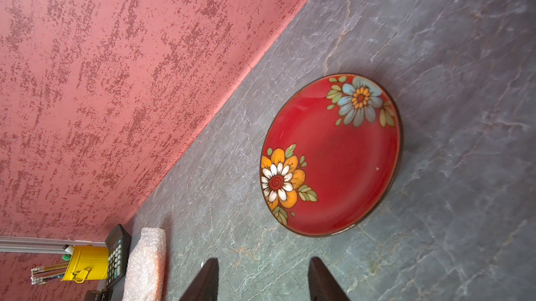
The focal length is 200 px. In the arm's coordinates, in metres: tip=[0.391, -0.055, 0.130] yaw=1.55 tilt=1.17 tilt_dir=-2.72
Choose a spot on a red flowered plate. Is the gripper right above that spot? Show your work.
Red flowered plate: pixel (331, 151)
Going straight down, the gripper lands at: (360, 275)
Gap right in the picture ≈ 0.003 m
Gap up in the picture ≈ 0.104 m
Picture right, in the arm's axes = (cos(yaw), sin(yaw)) = (cos(1.55), sin(1.55)) = (0.021, 1.000)
Picture up, in the arm's axes = (-sin(yaw), cos(yaw)) = (-1.000, 0.021)
Move = gap right × picture right + gap up × picture up = 0.003 × (0.021, 1.000) + 0.104 × (-1.000, 0.021) = (-0.104, 0.005) m
New position = tip + move = (0.391, -0.055) + (-0.104, 0.005) = (0.287, -0.050) m
Distance to move = √((-0.104)² + 0.005²) = 0.104 m
Lined up (within 0.02 m)? 0.104 ≥ 0.02, so no
